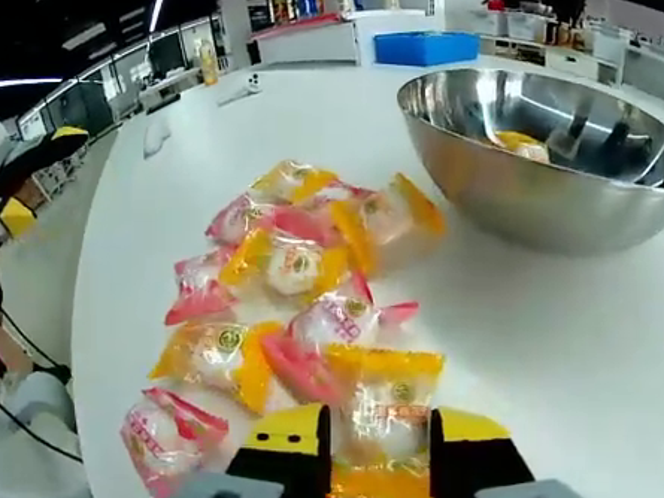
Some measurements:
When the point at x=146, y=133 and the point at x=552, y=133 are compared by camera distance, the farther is the point at x=146, y=133.
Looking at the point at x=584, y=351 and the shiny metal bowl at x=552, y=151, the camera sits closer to the point at x=584, y=351.
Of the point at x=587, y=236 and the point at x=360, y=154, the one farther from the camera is the point at x=360, y=154.
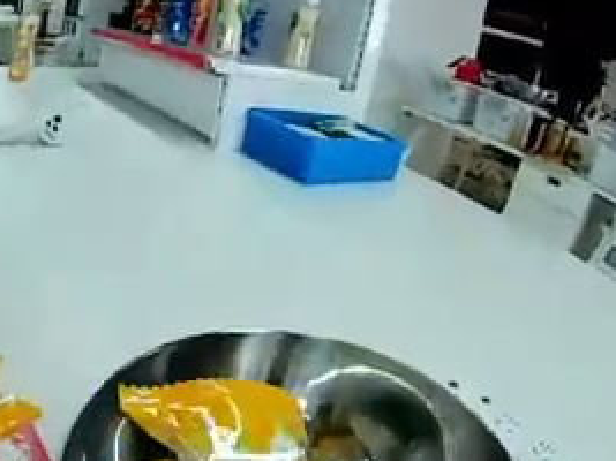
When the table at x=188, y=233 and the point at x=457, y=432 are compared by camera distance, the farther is the table at x=188, y=233.
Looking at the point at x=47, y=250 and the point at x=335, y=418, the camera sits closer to the point at x=335, y=418.
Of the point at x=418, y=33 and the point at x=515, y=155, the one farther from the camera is the point at x=418, y=33.
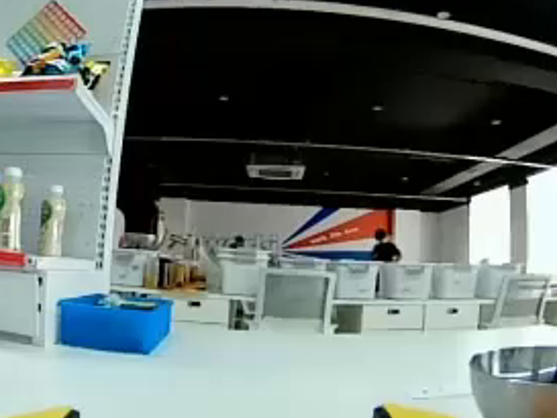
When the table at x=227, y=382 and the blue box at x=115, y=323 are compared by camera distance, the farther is the blue box.
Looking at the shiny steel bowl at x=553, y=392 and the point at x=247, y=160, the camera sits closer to the shiny steel bowl at x=553, y=392.
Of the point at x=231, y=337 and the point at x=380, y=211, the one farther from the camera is the point at x=380, y=211.
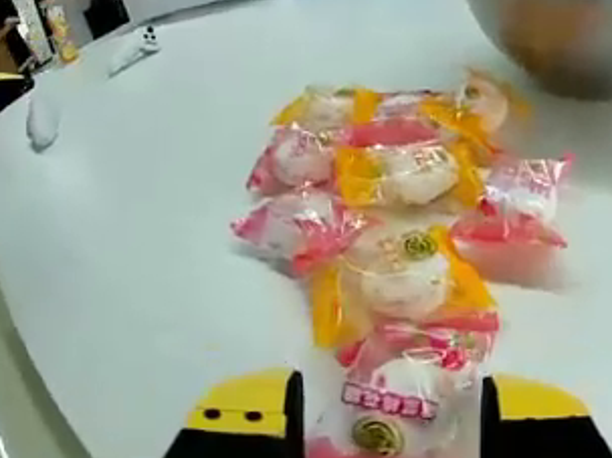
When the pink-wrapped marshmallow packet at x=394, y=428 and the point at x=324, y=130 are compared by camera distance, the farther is the point at x=324, y=130.
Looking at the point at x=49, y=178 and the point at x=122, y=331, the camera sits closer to the point at x=122, y=331.
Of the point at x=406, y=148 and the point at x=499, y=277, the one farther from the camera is the point at x=406, y=148.
